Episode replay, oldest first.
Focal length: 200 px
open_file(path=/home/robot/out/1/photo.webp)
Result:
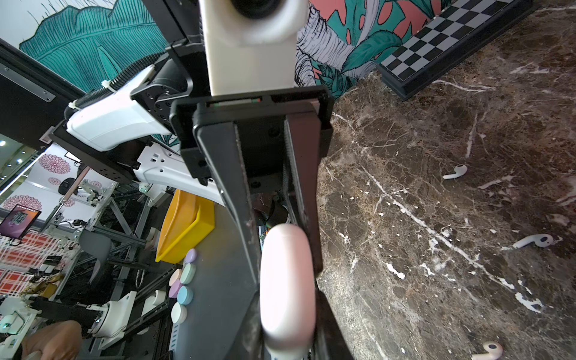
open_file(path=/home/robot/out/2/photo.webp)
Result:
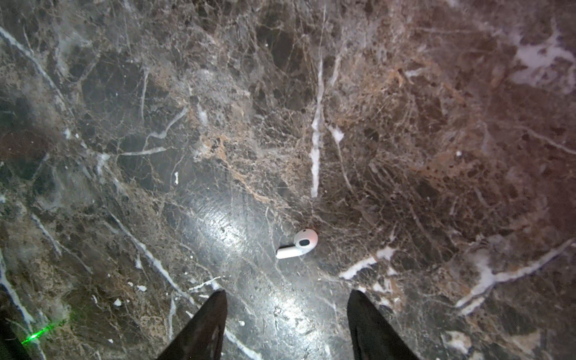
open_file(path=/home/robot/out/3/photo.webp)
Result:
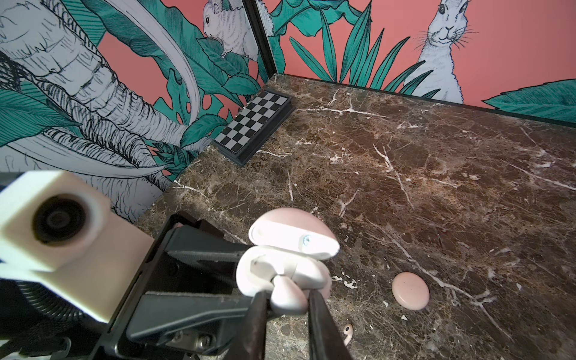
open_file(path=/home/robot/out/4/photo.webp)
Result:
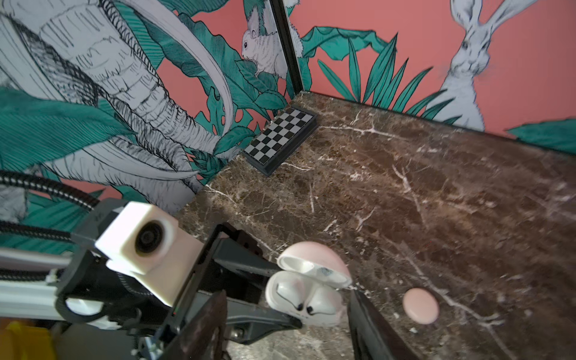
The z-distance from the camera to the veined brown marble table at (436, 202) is 43.1 cm.
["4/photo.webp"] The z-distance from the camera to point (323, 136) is 64.5 cm.
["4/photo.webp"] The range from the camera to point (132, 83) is 48.7 cm.
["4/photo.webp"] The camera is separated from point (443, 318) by 33.0 cm.
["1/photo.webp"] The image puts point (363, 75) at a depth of 63.6 cm.
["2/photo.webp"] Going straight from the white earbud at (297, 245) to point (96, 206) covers 18.2 cm.
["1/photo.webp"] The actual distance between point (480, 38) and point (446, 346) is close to 50.8 cm.
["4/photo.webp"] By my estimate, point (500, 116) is 47.1 cm from the camera.
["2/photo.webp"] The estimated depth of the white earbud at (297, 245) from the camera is 13.2 cm.
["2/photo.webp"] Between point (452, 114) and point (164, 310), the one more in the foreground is point (452, 114).
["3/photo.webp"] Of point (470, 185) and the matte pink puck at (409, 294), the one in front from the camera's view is the matte pink puck at (409, 294).
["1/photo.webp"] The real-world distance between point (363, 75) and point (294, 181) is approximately 66.7 cm.
